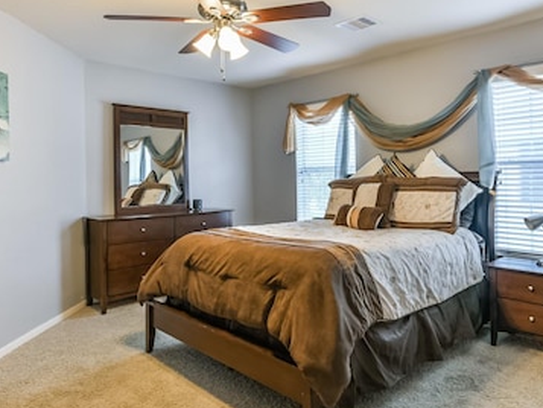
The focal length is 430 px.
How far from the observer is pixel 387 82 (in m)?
4.22

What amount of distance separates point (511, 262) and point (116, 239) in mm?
3354

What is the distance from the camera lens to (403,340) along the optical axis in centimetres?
245

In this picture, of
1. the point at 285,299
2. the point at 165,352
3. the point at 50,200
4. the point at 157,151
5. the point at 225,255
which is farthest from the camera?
the point at 157,151

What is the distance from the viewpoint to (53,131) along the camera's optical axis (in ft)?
12.2

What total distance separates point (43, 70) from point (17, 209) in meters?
1.16

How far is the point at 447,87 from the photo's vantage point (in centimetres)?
374

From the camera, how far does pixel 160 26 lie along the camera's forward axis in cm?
327

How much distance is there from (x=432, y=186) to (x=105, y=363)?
106 inches

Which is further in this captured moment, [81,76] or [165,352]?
[81,76]

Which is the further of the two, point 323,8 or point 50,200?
point 50,200

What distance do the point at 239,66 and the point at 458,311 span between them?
312 cm

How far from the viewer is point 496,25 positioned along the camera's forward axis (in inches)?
129

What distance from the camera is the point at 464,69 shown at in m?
3.60

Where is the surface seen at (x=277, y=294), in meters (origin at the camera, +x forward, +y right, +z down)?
(2.22, 0.03, 0.45)

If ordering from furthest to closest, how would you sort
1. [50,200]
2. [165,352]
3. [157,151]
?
[157,151] > [50,200] > [165,352]

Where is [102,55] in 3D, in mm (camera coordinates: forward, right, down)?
(4104, -1616, -1434)

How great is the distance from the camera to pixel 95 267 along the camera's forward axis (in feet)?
13.7

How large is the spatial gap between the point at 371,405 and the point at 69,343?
227cm

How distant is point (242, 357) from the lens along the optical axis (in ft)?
7.84

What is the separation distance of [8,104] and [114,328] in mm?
1905

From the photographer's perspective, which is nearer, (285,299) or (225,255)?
(285,299)

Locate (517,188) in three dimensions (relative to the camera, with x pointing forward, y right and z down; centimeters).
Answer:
(338, 197, -13)
